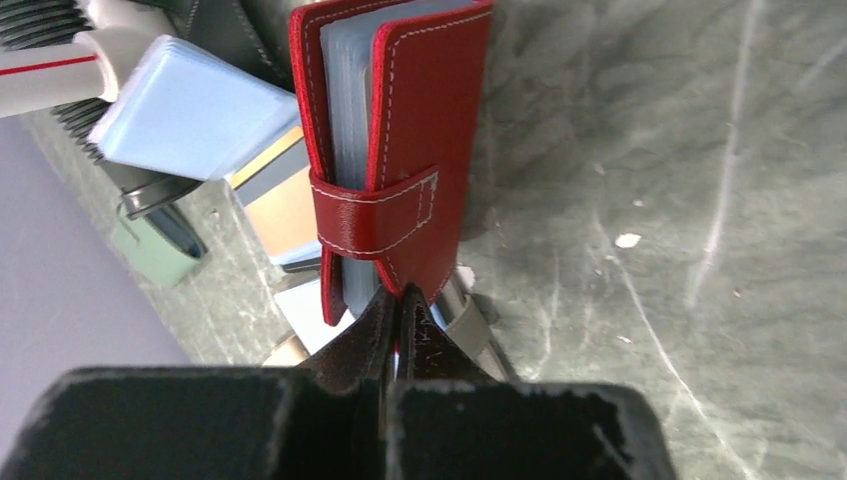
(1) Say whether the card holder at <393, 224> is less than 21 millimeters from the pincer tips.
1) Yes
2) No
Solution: 2
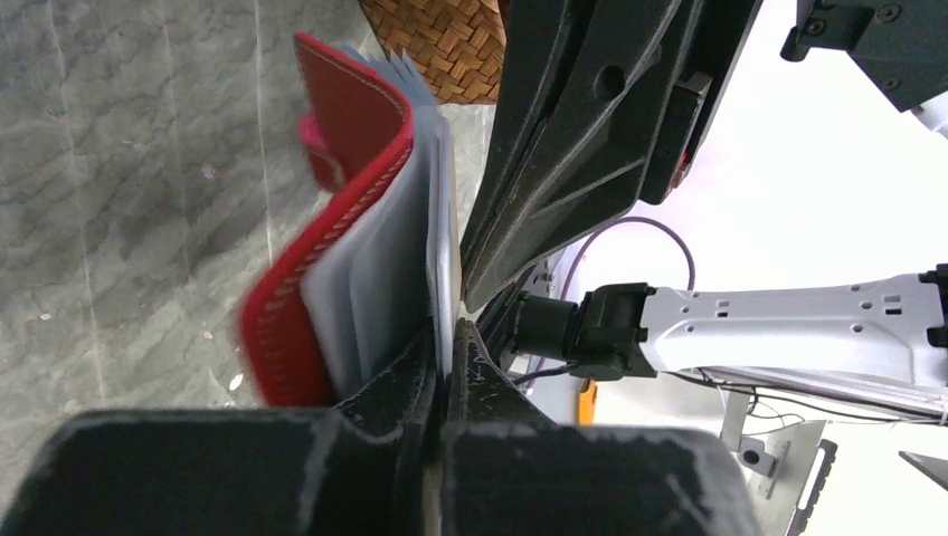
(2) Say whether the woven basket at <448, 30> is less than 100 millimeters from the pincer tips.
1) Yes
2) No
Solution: 2
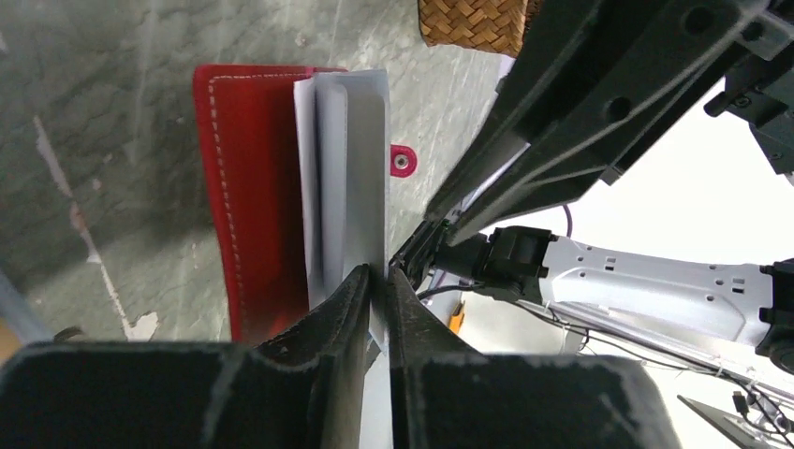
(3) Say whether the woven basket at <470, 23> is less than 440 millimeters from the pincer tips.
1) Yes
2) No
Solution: 1
